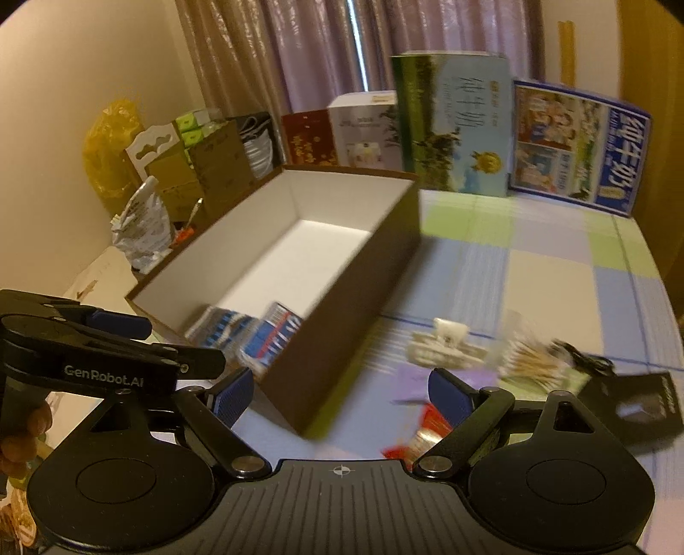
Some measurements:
(1) Depth estimate for the surface at (x=121, y=242), please. A rough figure will do. Reply in plain English.
Solution: Somewhere near 97 cm.
(2) Of the surface at (x=576, y=188) and the surface at (x=123, y=299), which has the smaller depth? Reply in plain English.
Solution: That would be the surface at (x=576, y=188).
(3) In terms of depth, which comes first from the camera: the surface at (x=171, y=245) or the surface at (x=607, y=298)? Reply in plain English.
Solution: Pretty sure it's the surface at (x=607, y=298).
(4) Which is nearer in depth, the surface at (x=476, y=334) or the surface at (x=255, y=167)? Reply in plain English.
Solution: Pretty sure it's the surface at (x=476, y=334).
(5) I'd like to know the distance between the surface at (x=171, y=245) and the surface at (x=255, y=167). A rough figure will do. Reply in plain English.
Solution: They're about 63 cm apart.
